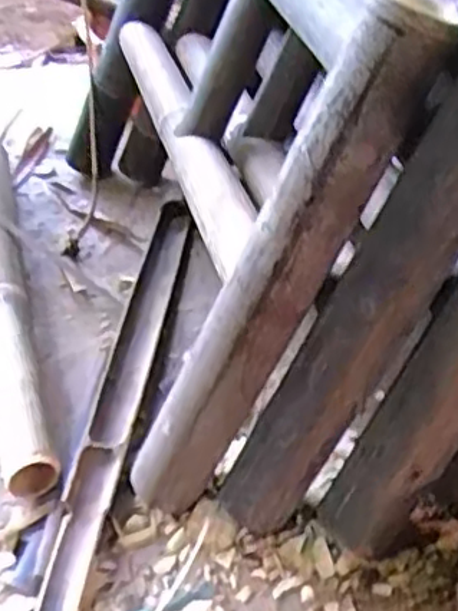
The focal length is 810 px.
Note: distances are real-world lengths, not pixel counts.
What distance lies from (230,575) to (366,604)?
120 mm

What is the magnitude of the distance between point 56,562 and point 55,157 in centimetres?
70.8

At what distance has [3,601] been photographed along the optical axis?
0.71m

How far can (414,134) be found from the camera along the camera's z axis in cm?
57.3

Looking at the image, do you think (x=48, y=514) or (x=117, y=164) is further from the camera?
(x=117, y=164)

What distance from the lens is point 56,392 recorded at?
0.92m

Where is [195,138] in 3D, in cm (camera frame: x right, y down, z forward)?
(-3.4, -17.6, 84.4)

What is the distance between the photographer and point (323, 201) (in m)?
0.59

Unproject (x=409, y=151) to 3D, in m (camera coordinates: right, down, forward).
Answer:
(0.135, -0.115, 0.586)

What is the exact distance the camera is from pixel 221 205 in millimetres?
725

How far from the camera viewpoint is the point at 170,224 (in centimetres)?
107.4

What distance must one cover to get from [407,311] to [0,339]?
48.3 cm

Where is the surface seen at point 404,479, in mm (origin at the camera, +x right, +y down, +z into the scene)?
(147, 145, 678)

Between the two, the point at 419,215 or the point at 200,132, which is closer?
the point at 419,215

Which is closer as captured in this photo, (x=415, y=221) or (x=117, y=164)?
(x=415, y=221)

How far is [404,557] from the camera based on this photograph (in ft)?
2.40

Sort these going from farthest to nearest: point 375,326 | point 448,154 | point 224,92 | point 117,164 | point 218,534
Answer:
1. point 117,164
2. point 224,92
3. point 218,534
4. point 375,326
5. point 448,154

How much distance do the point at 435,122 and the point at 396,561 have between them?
39.5 centimetres

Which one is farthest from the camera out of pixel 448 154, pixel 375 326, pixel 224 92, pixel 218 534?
pixel 224 92

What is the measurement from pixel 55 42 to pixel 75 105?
0.76 m

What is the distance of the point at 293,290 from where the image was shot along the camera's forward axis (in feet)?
2.08

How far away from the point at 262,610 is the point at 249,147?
1.451 ft

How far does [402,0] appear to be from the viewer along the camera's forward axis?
52.3 cm
